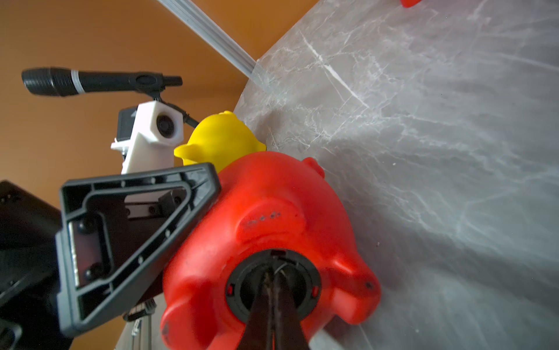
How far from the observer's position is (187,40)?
1.986 ft

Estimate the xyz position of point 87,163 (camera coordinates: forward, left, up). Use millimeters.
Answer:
(482, 458, 17)

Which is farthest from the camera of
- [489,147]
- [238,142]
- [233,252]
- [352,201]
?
[238,142]

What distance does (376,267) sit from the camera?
0.386 feet

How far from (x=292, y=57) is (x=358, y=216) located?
0.360 metres

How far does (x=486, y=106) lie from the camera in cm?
10.9

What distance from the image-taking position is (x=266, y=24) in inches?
21.18

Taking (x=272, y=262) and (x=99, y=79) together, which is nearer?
(x=272, y=262)

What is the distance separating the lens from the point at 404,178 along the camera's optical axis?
0.127 m

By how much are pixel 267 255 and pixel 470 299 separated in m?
0.089

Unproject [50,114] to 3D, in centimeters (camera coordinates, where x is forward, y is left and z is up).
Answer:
(45.3, 51.7, 12.1)

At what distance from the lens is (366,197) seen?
5.60 inches

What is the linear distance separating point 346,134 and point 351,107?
31mm

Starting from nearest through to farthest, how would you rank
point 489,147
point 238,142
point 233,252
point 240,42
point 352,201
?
point 233,252, point 489,147, point 352,201, point 238,142, point 240,42

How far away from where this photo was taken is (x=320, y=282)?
88 millimetres

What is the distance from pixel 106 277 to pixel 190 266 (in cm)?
3.8

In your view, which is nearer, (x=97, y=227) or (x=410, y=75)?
(x=97, y=227)

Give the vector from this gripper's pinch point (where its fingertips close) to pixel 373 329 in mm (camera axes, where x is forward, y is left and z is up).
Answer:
(11, -54, -29)

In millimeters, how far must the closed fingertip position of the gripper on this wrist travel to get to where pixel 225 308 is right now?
24

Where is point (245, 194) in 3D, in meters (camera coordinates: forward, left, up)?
(0.084, 0.012, -0.009)

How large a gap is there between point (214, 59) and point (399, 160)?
0.672 m

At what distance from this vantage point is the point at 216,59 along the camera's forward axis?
64.9 centimetres

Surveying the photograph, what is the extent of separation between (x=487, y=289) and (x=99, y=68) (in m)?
0.736

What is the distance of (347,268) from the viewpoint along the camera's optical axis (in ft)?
0.275

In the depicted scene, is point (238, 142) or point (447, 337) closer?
point (447, 337)

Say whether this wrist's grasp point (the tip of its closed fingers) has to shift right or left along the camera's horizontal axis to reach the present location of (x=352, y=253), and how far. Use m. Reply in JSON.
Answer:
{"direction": "right", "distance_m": 0.036}

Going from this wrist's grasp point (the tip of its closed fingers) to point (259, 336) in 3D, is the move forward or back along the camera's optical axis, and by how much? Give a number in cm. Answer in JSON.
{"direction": "back", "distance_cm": 3.5}
